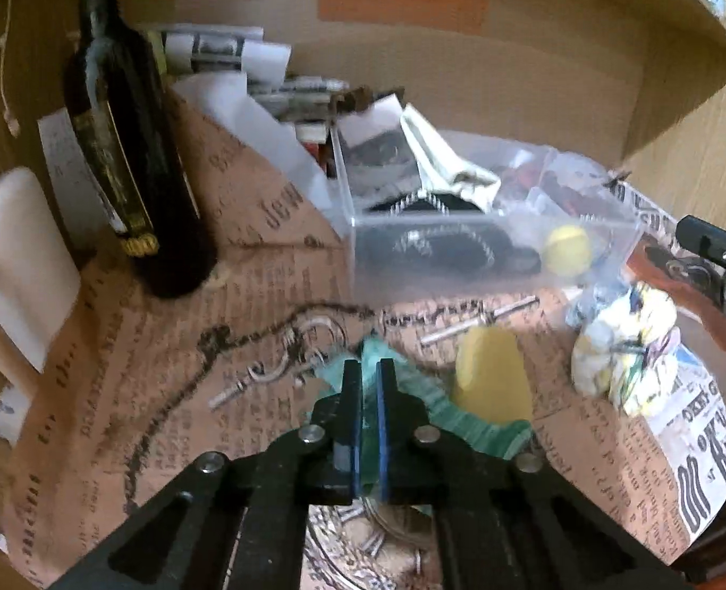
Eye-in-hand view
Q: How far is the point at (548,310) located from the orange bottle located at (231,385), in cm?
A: This image doesn't seem to have an orange bottle in it.
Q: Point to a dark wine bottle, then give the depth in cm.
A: (132,157), 15.7 cm
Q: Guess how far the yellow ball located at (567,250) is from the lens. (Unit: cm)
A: About 21.1 cm
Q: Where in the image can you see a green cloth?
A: (456,420)
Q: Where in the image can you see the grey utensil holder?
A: I can't answer that: there isn't a grey utensil holder in the photo.
